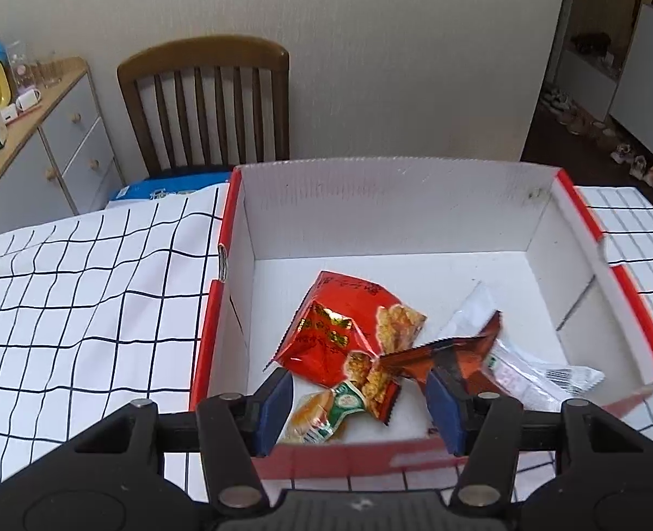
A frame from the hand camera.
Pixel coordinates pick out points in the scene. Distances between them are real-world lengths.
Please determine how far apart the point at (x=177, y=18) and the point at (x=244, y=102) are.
288 millimeters

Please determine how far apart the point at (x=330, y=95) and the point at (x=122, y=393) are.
943 millimeters

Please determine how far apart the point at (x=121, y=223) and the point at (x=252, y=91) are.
621 millimeters

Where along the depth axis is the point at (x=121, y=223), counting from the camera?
427 millimeters

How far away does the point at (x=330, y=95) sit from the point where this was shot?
1031 millimeters

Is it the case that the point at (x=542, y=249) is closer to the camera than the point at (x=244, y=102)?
Yep

